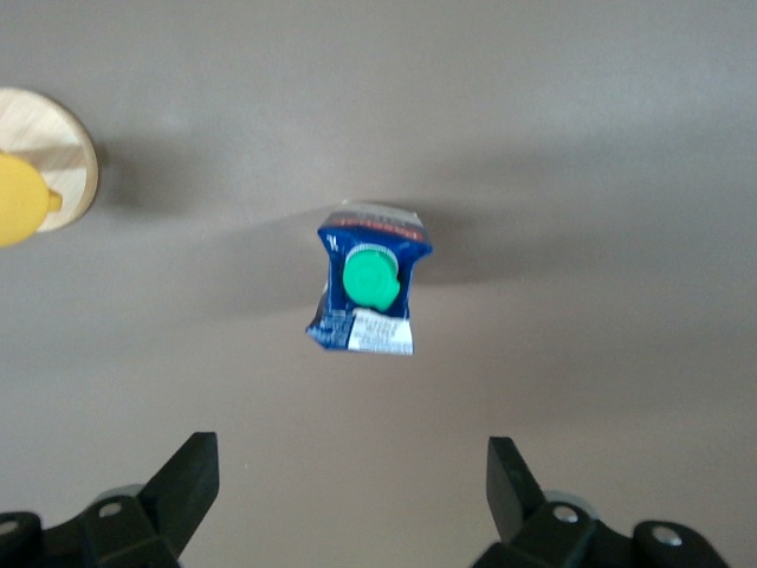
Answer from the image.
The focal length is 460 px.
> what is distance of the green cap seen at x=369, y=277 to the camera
26.2 cm
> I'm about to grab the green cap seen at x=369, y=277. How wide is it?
3.1 cm
